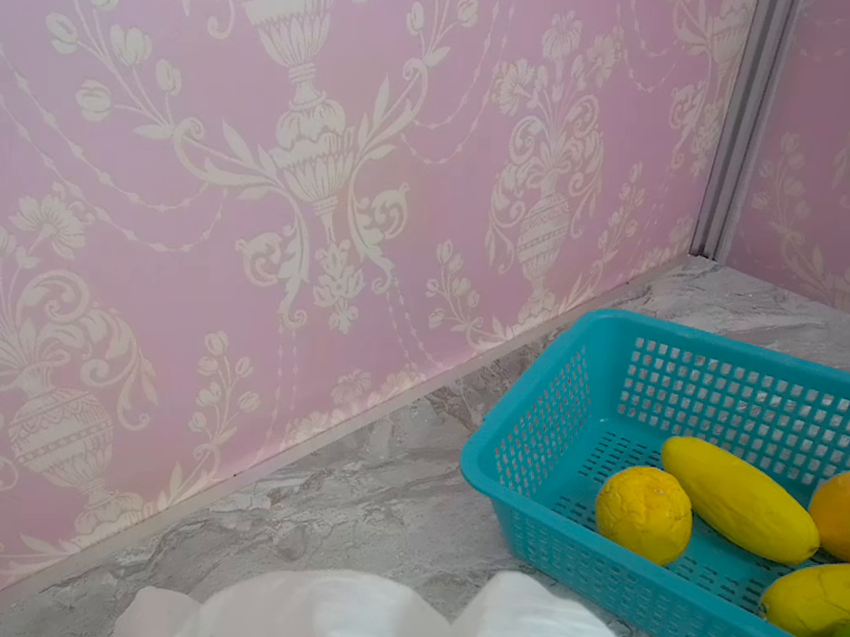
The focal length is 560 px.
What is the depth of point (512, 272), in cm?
70.9
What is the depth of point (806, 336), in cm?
67.5
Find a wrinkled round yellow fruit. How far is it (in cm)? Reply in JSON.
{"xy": [641, 510], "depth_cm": 45.0}
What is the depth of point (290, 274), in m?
0.550
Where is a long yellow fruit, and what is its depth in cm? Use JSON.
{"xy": [747, 506], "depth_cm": 45.6}
